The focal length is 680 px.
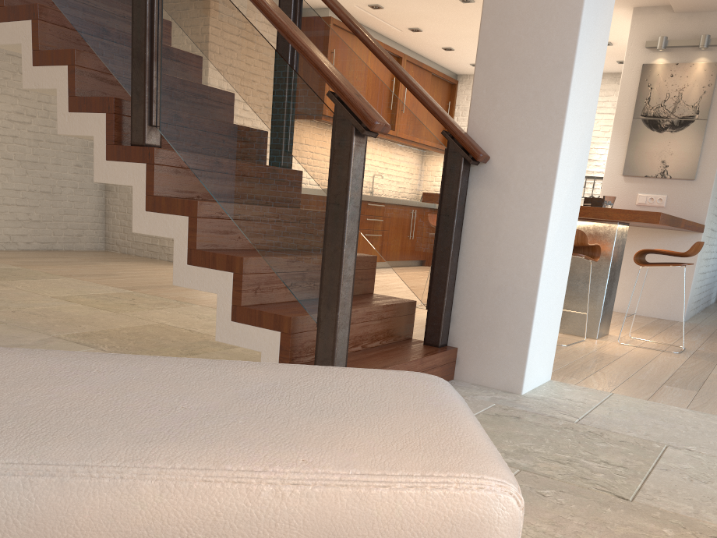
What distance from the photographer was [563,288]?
337 centimetres

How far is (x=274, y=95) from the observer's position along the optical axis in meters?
2.60

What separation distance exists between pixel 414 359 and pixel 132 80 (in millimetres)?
1622

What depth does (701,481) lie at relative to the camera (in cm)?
215

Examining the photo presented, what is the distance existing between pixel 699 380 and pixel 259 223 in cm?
272

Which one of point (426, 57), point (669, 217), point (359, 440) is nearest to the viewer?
point (359, 440)

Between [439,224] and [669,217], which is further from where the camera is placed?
[669,217]

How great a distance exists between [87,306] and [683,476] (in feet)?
11.7

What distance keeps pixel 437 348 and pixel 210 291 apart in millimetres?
1092

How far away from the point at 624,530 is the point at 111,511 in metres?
1.49

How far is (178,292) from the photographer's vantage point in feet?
17.4

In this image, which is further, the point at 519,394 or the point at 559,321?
the point at 559,321

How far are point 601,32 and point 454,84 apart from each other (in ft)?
25.3

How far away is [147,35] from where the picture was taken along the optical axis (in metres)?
2.89

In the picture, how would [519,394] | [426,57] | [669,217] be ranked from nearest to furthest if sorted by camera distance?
[519,394] < [669,217] < [426,57]

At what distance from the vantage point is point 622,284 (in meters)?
6.84

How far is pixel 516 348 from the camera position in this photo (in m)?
3.10

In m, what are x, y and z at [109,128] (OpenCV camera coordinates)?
(-1.05, -0.58, 3.02)

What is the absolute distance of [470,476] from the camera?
2.45 feet

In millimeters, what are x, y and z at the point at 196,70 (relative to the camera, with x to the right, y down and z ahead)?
(-623, -751, 2802)

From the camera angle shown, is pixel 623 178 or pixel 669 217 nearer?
pixel 669 217

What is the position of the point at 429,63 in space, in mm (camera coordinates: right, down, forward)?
(987, -2778, 9971)

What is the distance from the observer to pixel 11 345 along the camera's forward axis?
3.12 metres
